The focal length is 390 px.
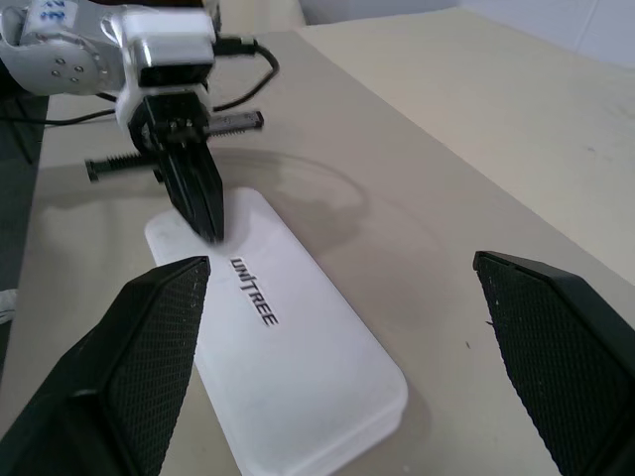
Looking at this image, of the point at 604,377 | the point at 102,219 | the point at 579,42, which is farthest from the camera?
the point at 579,42

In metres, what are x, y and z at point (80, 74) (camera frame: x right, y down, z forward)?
(-0.165, -0.116, 0.276)

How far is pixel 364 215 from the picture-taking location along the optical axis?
0.32 metres

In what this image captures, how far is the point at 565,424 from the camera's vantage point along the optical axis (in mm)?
67

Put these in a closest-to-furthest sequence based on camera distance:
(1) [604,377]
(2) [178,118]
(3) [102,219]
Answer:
(1) [604,377] → (2) [178,118] → (3) [102,219]

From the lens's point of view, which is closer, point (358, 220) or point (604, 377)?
point (604, 377)

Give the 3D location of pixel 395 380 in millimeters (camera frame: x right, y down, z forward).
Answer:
(45, 77, 210)

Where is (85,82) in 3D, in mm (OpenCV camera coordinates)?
(-165, -113, 282)

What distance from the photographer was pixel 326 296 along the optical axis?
250 millimetres

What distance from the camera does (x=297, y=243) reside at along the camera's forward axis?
0.929 ft

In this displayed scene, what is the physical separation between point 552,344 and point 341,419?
5.76 inches

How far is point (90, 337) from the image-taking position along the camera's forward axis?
6.3cm

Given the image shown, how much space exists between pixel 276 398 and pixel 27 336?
6.41 inches

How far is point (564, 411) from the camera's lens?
67 mm

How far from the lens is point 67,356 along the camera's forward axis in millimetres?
60

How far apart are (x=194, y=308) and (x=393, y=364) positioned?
152 millimetres

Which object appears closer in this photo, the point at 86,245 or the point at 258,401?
the point at 258,401

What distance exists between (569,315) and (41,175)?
420 mm

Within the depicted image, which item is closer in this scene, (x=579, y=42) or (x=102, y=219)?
(x=102, y=219)

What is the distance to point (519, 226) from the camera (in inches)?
12.37

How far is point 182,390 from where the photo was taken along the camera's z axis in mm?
81

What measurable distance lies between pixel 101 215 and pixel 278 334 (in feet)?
0.62

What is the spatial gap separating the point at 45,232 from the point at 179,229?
0.366 ft
